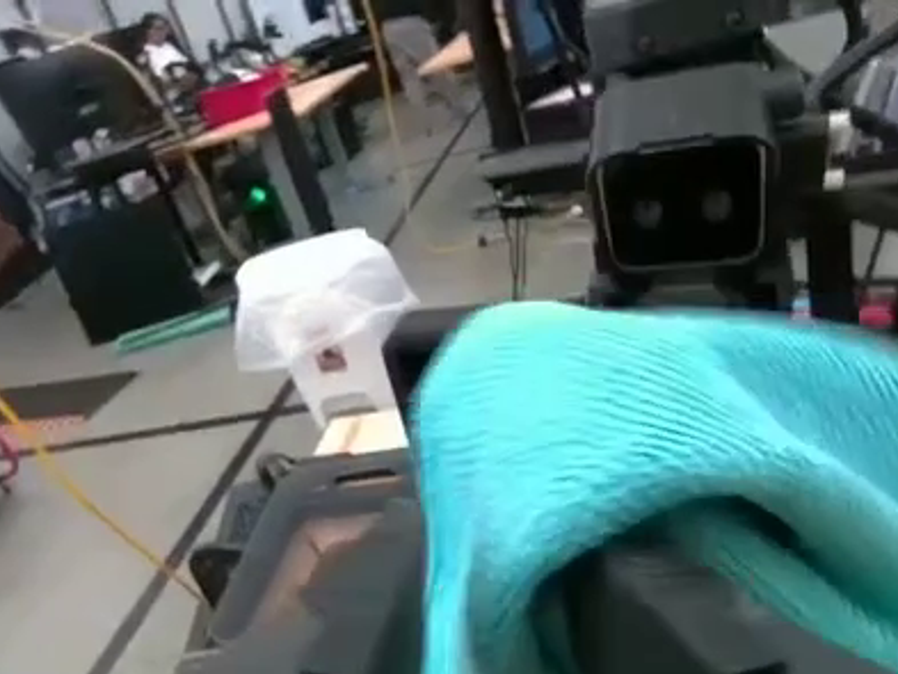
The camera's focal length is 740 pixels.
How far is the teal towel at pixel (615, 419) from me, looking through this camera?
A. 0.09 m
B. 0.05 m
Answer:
A
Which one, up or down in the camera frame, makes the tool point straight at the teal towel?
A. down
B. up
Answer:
B
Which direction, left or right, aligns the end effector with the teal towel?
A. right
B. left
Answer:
A
